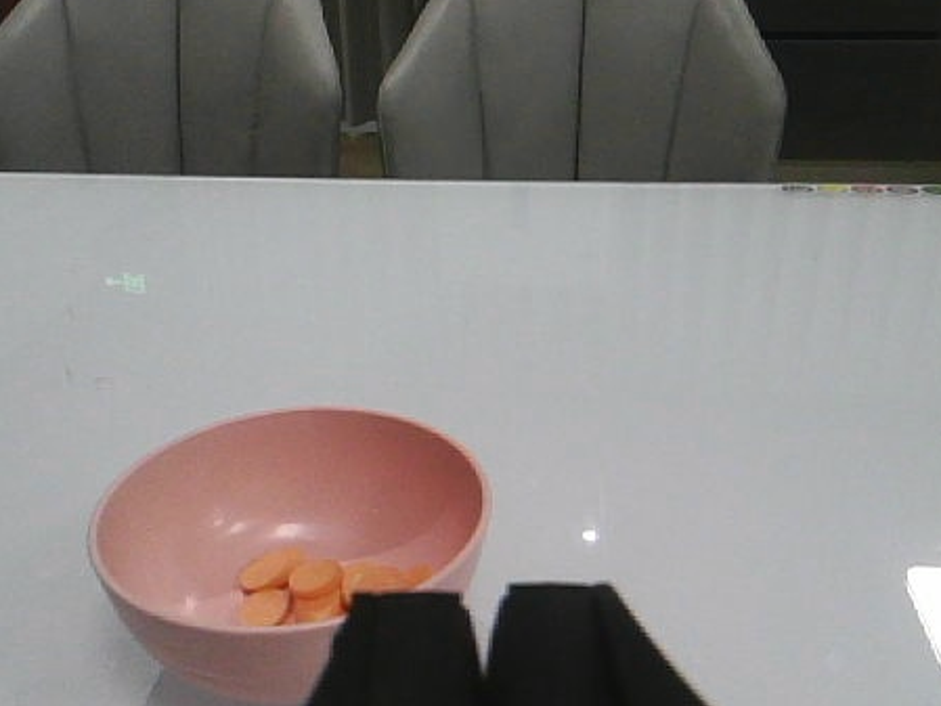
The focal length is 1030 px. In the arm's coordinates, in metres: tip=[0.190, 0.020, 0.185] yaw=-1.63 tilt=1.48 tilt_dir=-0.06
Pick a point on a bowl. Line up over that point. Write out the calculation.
Bowl: pixel (342, 482)
Where the gripper would land: (486, 667)
Offset right in the image ~ -0.061 m
Offset up in the image ~ 0.273 m
Image right, in the arm's axes = (cos(yaw), sin(yaw)) = (cos(-1.63), sin(-1.63)) = (-0.059, -0.998)
Image up, in the arm's axes = (-sin(yaw), cos(yaw)) = (0.998, -0.059)
Move = offset right * image right + offset up * image up = -0.061 * (-0.059, -0.998) + 0.273 * (0.998, -0.059) = (0.276, 0.045) m
Goal = tip + move = (0.190, 0.020) + (0.276, 0.045) = (0.466, 0.065) m
Length of the move = sqrt(0.276**2 + 0.045**2) = 0.280 m
Lined up before moving (within 0.02 m)? 0.280 >= 0.02, so no
